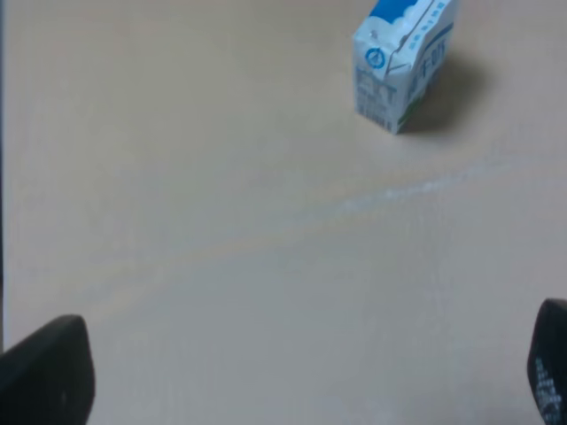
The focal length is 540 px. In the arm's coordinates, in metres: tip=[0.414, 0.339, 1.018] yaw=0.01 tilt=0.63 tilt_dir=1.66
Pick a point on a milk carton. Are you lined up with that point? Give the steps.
Milk carton: at (403, 62)
Where the gripper would land if lowered vertically: (315, 342)
Gap right in the picture: about 0.057 m
Gap up in the picture: about 0.166 m
Picture right, in the arm's axes = (cos(yaw), sin(yaw)) = (cos(0.01), sin(0.01)) = (1.000, 0.010)
Picture up, in the arm's axes = (-sin(yaw), cos(yaw)) = (-0.010, 1.000)
Move = gap right * picture right + gap up * picture up = 0.057 * (1.000, 0.010) + 0.166 * (-0.010, 1.000) = (0.055, 0.167) m
Target = tip + move = (0.414, 0.339) + (0.055, 0.167) = (0.469, 0.506) m
Distance to move = sqrt(0.055^2 + 0.167^2) = 0.176 m
Lined up (within 0.02 m)? 0.176 >= 0.02, so no
